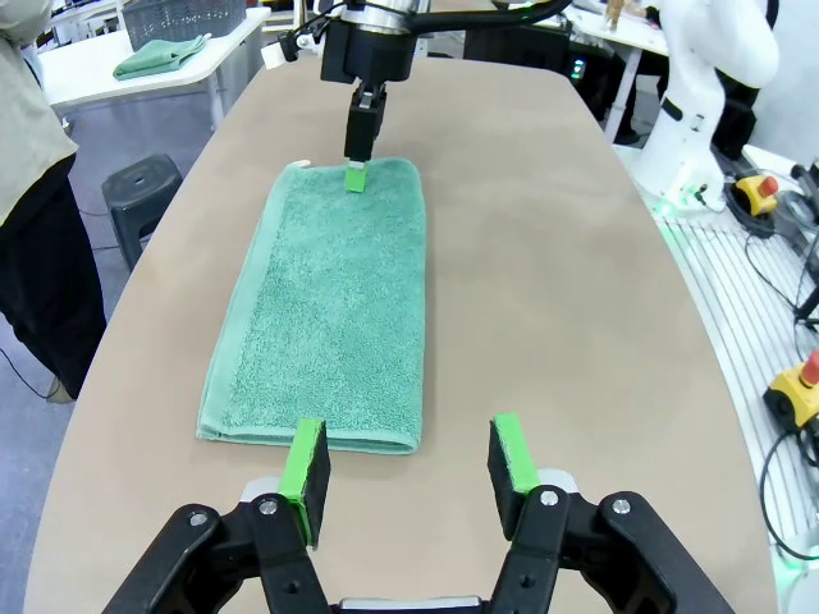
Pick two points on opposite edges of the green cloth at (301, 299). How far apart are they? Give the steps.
Physical size ≈ 17.8 cm
Opposite edges: (233, 294), (424, 309)
Size in pixels = √((424 − 233)² + (309 − 294)²) = 192 px
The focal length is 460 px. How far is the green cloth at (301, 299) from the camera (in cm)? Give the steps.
Depth = focal length × physical size / size in pixels = 460 × 17.8 / 192 = 42.6 cm
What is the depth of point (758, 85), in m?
0.535
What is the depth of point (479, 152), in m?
0.589
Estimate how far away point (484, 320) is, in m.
0.410
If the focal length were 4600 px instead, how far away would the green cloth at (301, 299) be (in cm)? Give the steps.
Depth = focal length × physical size / size in pixels = 4600 × 17.8 / 192 = 426.5 cm
